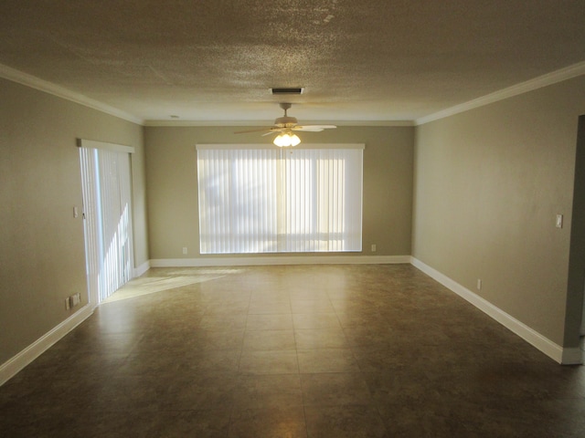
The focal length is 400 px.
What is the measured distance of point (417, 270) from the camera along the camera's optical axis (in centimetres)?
681

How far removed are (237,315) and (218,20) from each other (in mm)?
3397

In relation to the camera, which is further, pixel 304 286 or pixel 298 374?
pixel 304 286

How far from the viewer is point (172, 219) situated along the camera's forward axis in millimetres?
7070

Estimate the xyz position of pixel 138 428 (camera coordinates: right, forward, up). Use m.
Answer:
(-1.03, 2.66, -1.41)

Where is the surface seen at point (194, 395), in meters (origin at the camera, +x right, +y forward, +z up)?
(-0.75, 3.04, -1.36)

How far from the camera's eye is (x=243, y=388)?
3.13 metres

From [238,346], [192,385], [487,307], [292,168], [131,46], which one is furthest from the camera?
[292,168]

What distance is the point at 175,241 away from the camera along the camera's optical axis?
711cm

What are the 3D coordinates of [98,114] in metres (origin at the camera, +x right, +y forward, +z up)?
(-2.47, 5.03, 1.33)

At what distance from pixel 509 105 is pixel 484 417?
10.2 ft

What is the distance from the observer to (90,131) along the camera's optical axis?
15.8 ft

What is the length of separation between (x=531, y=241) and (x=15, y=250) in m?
4.72

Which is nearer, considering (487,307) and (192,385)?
(192,385)

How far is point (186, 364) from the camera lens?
3.52 metres

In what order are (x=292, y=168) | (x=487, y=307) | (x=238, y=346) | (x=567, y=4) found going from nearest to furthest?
(x=567, y=4) → (x=238, y=346) → (x=487, y=307) → (x=292, y=168)

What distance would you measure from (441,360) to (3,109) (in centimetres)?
433

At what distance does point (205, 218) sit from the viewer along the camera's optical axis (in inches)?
280

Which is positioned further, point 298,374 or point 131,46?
point 298,374

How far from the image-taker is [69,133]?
4.33 meters

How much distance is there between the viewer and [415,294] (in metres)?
5.51

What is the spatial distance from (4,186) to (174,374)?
2092 millimetres

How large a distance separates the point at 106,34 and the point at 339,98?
2821mm
